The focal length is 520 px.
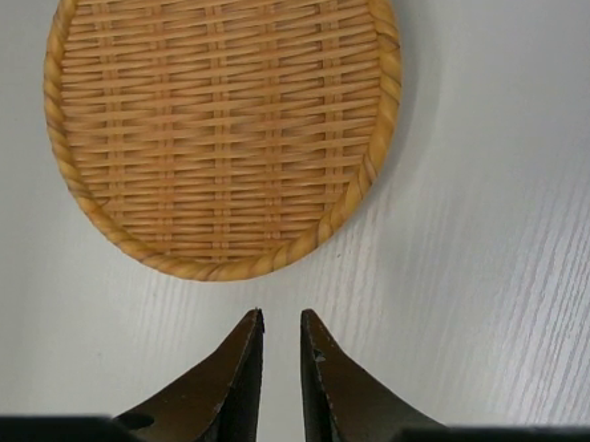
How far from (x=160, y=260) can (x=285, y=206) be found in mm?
68

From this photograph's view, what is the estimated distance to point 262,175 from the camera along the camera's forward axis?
24.4 cm

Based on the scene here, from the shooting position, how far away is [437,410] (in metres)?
0.240

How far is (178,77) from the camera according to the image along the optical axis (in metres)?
0.256

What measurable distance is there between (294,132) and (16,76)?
0.565 ft

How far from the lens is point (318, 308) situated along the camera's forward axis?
0.831 feet

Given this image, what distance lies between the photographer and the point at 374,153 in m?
0.218

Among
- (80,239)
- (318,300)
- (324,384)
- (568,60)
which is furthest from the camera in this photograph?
(80,239)

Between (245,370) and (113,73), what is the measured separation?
0.686 feet

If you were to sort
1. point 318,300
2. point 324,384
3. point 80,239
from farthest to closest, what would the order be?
point 80,239, point 318,300, point 324,384

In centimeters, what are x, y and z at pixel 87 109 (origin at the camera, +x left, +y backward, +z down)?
(10.6, -26.6, -5.7)

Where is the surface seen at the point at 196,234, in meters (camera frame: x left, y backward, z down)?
(0.048, -0.253, 0.007)

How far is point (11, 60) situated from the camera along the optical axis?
0.968ft

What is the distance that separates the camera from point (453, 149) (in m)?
0.230

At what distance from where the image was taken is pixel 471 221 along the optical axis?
9.04 inches

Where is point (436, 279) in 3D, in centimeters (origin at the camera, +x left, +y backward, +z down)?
(-6.4, -23.6, 2.7)

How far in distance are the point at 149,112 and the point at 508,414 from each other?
0.731ft

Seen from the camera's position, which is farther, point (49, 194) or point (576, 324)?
point (49, 194)

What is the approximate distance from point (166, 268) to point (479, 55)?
6.71 inches

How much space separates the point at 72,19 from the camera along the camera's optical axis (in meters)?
0.258

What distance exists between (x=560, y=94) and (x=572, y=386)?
12.5cm

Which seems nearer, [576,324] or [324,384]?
[324,384]

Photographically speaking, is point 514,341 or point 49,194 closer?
point 514,341
